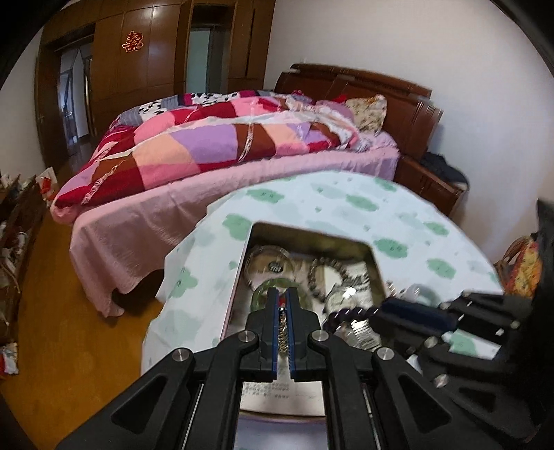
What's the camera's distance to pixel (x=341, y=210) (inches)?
Estimated at 14.5 in.
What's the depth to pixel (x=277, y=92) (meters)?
Its depth is about 2.269 m.
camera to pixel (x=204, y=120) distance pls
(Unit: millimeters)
The camera is 822 mm from pixel (x=204, y=120).
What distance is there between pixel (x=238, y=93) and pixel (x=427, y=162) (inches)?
Close to 70.7 in.
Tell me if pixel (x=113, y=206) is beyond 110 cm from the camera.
No.
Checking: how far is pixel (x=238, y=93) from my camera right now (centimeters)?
Somewhere near 172.3 cm.
